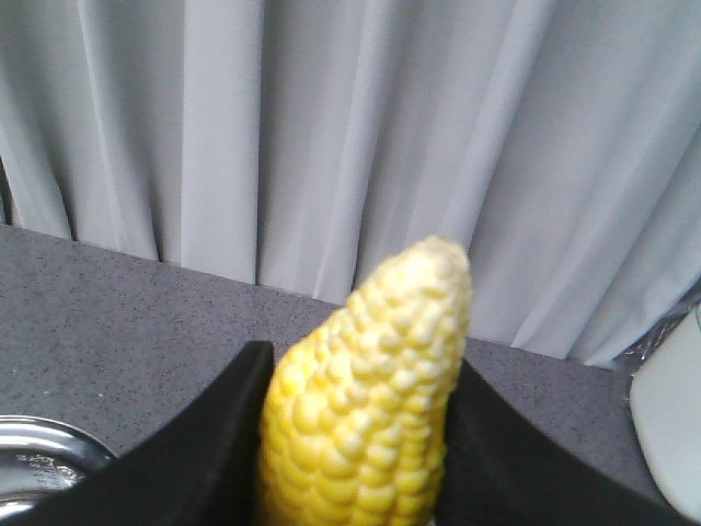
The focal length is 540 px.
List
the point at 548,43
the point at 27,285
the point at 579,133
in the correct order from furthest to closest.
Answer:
the point at 27,285 > the point at 579,133 > the point at 548,43

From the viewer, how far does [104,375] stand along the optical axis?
1.923 ft

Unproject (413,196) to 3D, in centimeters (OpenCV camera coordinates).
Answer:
(7.0, -5.5, 59.5)

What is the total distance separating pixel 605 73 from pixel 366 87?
21.1 cm

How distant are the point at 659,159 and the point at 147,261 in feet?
1.984

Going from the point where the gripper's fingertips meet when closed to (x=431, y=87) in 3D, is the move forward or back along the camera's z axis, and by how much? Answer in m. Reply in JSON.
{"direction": "forward", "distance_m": 0.394}

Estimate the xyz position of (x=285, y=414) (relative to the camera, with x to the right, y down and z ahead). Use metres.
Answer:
(-0.011, 0.029, 0.094)

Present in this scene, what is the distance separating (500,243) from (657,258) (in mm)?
160

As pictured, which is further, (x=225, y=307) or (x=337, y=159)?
(x=225, y=307)

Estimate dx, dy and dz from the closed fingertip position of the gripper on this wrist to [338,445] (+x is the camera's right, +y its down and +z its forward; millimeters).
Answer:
(-2, 2, -32)

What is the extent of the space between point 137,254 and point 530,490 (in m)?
0.704

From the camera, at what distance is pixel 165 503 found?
2.40 inches

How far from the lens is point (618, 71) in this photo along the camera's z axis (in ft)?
1.567

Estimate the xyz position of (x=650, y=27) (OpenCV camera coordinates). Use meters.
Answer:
(0.247, -0.181, 0.451)

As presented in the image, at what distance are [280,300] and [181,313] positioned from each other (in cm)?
12.3

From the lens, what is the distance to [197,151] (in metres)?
0.582

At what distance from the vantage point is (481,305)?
0.678 m

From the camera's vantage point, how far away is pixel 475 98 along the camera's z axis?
0.499 metres

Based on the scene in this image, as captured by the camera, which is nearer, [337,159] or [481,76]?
[481,76]

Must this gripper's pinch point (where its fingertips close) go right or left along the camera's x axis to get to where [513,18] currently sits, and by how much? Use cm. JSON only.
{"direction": "right", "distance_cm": 13.4}

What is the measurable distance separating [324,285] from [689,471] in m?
0.419

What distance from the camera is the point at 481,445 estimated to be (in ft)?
0.257

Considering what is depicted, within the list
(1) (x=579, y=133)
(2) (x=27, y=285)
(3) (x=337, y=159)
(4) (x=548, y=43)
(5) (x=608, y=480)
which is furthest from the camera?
(2) (x=27, y=285)

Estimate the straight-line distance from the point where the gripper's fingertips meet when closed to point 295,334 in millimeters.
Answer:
552

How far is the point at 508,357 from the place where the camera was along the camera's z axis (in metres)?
0.680

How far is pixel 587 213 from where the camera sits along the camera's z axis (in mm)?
557

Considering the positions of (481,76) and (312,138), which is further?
(312,138)
